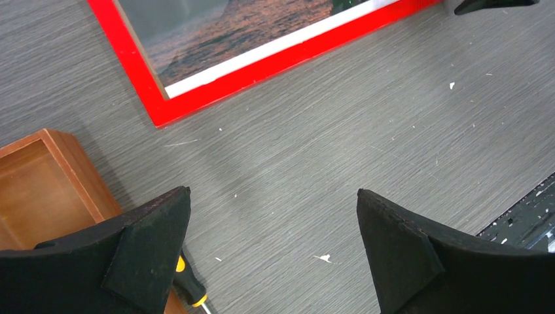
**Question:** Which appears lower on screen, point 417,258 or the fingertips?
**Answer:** Point 417,258

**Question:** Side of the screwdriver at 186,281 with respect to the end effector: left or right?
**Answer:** Left

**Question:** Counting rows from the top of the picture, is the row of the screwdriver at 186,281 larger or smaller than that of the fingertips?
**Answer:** Larger

